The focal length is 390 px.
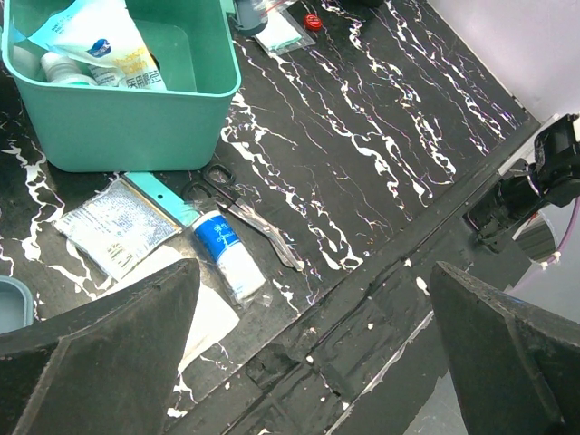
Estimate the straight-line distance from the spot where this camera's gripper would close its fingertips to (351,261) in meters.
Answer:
0.29

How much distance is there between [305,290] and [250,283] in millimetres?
68

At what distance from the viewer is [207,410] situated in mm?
331

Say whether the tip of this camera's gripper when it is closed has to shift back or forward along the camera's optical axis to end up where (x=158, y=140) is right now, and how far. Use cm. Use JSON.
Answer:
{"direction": "forward", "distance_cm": 20.2}

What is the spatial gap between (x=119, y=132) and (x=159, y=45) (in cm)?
18.7

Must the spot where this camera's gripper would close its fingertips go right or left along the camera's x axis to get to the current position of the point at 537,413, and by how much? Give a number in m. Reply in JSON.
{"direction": "right", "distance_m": 0.040}

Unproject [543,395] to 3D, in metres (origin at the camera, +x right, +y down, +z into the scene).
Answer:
(0.049, 0.034, 0.071)

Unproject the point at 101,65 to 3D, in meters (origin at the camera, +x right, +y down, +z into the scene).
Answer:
(-0.164, -0.133, 0.354)

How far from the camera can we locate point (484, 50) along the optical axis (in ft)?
2.38

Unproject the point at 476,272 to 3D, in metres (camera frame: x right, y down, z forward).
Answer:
(0.241, 0.071, 0.488)

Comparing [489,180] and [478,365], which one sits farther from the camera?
[489,180]

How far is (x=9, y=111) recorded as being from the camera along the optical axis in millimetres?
377

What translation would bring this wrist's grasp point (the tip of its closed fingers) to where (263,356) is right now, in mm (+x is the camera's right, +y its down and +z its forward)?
(-33, 110, 215)

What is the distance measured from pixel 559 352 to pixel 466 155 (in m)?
0.57

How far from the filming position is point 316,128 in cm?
49.7

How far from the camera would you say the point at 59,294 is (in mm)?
328

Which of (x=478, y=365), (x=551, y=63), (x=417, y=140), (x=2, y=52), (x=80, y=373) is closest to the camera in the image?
(x=80, y=373)

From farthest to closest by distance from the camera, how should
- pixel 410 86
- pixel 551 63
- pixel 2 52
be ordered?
pixel 551 63
pixel 410 86
pixel 2 52

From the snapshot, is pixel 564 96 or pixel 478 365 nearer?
pixel 478 365

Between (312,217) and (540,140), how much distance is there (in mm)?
315

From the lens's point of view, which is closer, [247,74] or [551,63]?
[247,74]

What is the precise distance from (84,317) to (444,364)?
414 millimetres

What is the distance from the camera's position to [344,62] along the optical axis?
570 mm

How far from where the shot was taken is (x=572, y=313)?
51.7 centimetres

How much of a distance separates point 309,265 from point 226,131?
17.8 centimetres

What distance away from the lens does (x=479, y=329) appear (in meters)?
0.10

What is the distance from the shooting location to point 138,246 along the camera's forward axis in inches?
13.81
